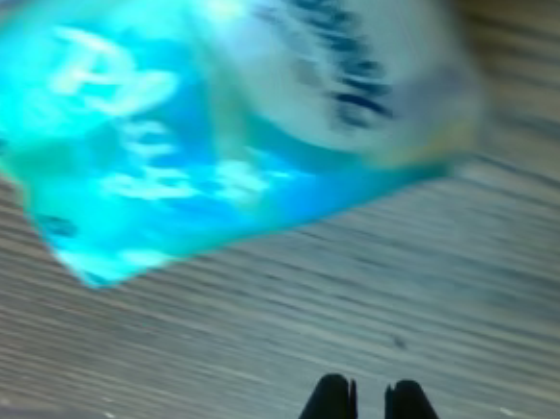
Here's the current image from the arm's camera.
Operator: Find which of pixel (512,337) and pixel (305,77) lies farther from the camera.
Robot: Pixel (512,337) is deeper.
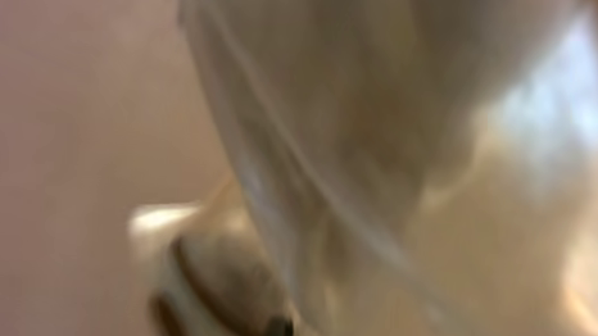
Operator: Find which of pixel (157,169) and pixel (276,330) lies farther from the camera.
Robot: Pixel (157,169) is deeper.
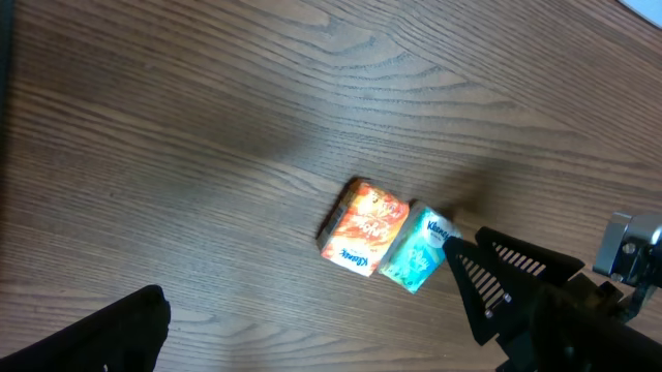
Operator: Find which of pixel (218,56) and pixel (307,309) lies farther from the camera.
Robot: Pixel (307,309) is deeper.
